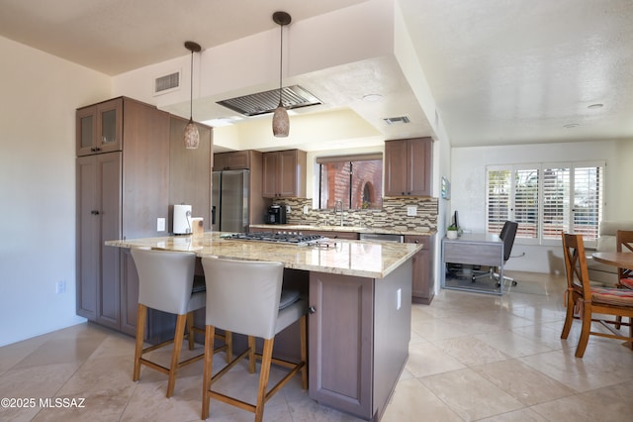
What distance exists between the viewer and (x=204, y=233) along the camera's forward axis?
3.21 metres

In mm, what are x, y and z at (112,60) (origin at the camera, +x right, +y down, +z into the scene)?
(-1879, -1378, 2822)

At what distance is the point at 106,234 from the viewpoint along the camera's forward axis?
2723 mm

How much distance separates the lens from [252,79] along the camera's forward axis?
2295mm

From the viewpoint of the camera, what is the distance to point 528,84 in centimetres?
305

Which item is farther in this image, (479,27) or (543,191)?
(543,191)

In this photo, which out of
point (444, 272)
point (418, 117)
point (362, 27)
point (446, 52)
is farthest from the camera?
point (444, 272)

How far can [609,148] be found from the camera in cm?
522

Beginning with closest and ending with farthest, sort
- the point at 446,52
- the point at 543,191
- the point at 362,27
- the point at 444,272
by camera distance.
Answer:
the point at 362,27
the point at 446,52
the point at 444,272
the point at 543,191

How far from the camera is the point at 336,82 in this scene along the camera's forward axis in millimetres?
2234

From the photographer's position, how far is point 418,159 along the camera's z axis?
13.1 feet

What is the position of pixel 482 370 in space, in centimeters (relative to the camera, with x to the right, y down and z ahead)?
(119, 115, 221)

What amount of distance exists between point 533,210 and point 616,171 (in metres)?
1.34

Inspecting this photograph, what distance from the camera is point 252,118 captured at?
3150 mm

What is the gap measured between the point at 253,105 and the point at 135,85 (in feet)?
4.16

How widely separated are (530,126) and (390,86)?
134 inches

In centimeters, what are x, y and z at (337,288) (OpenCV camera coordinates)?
(11, 41, 164)

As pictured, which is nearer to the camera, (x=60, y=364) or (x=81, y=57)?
(x=60, y=364)

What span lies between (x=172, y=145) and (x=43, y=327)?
2000mm

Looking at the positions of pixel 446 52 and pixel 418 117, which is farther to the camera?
pixel 418 117

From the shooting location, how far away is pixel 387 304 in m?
1.77

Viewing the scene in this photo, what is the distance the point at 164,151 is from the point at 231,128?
213 centimetres

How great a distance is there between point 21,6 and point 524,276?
22.8 feet
